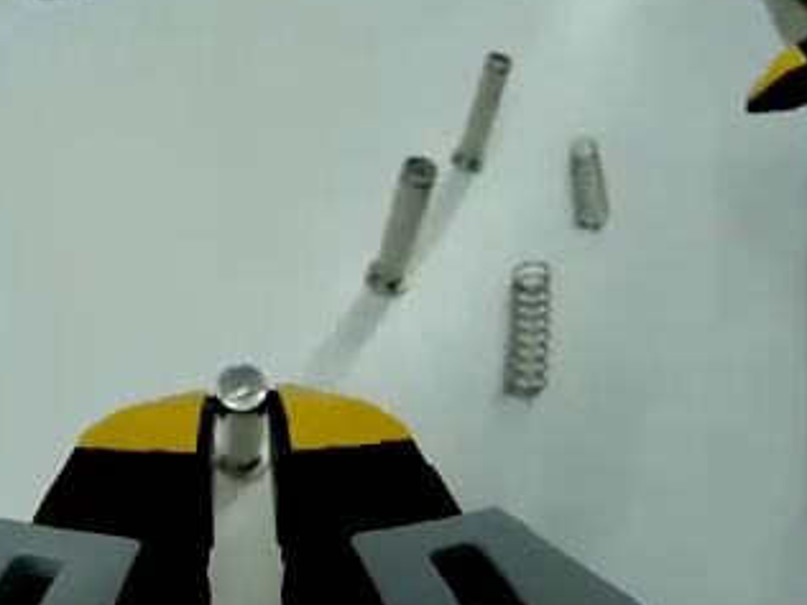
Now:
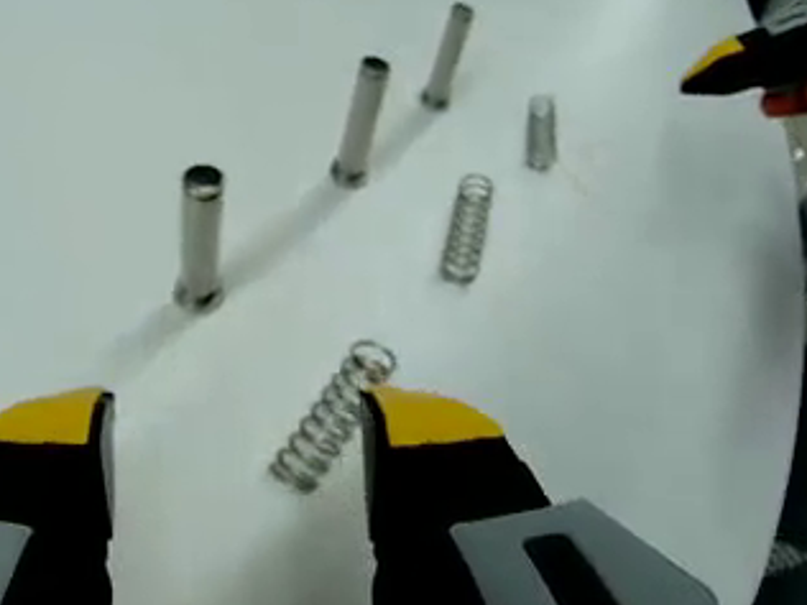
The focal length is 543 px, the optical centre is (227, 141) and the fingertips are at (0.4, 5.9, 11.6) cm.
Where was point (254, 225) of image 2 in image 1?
[286, 364]
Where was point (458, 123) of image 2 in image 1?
[495, 180]
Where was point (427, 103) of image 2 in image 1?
[461, 164]
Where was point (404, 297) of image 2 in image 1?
[470, 423]
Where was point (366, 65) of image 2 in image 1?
[409, 168]
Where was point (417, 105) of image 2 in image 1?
[451, 169]
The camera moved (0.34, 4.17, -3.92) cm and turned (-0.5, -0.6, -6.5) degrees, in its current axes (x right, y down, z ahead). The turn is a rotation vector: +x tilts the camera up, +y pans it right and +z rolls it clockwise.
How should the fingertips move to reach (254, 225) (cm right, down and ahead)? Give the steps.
In image 1: (286, 364)
Lens distortion: too large to triangulate
Depth by eye ≈ 20.9 cm
Right of the camera = (x - centre x) * depth / focal length = (254 - 227) * 20.9 / 543 = 1.0 cm
Down from the camera = (y - centre y) * depth / focal length = (225 - 141) * 20.9 / 543 = 3.2 cm
From the fingertips = (right, down, depth) - fingertips = (1.0, 3.2, 20.9) - (0.4, 5.9, 11.6) = (0.6, -2.7, 9.3) cm
Is that point where the fingertips would close? no
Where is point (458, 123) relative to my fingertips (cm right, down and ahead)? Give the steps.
In image 1: (495, 180)
Lens distortion: too large to triangulate
Depth by eye ≈ 26.6 cm
Right of the camera ≈ 12.1 cm
Down from the camera ≈ -0.9 cm
From the fingertips = (right, down, depth) - fingertips = (12.1, -0.9, 26.6) - (0.4, 5.9, 11.6) = (11.7, -6.8, 15.0) cm
Is that point where the fingertips would close? no
